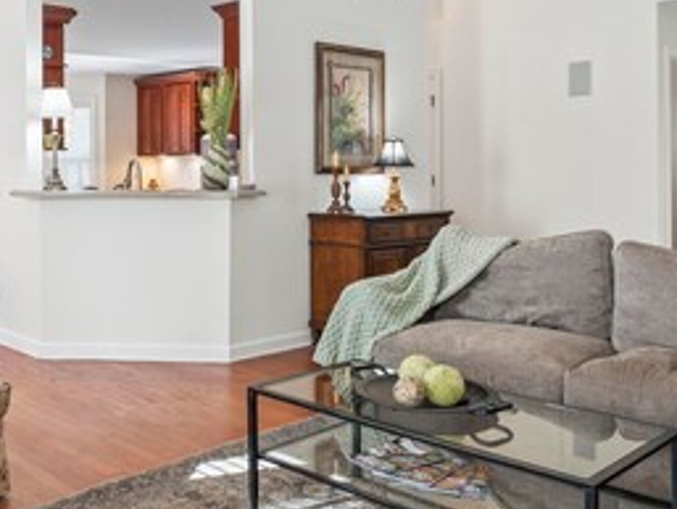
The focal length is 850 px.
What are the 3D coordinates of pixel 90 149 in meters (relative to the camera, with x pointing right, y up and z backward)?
(-3.09, 1.31, -10.19)

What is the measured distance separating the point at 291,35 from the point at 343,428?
9.06ft

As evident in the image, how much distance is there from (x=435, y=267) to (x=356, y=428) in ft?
3.96

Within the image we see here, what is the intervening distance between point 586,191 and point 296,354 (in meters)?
2.48

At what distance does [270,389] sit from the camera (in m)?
2.90

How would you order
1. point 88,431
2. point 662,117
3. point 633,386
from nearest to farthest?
point 633,386
point 88,431
point 662,117

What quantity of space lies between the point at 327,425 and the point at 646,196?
11.1ft

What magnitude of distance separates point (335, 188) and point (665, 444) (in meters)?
3.14

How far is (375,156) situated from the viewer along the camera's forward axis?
579 centimetres

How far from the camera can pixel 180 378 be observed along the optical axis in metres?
4.61

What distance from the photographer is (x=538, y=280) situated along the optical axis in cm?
388

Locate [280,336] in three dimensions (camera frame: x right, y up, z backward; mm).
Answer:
(-376, -489, -5295)

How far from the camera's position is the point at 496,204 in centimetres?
675

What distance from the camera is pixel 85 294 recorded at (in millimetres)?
4982

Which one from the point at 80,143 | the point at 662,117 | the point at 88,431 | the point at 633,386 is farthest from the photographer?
the point at 80,143

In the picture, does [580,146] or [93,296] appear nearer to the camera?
[93,296]

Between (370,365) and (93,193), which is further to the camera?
(93,193)

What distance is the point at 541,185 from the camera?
6499 millimetres

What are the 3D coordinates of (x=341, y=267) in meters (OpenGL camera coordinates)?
(-0.01, -0.07, -5.26)

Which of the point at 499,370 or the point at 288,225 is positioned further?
the point at 288,225

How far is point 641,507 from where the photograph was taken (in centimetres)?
263

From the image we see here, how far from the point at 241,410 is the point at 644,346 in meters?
1.77

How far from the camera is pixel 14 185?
516 cm
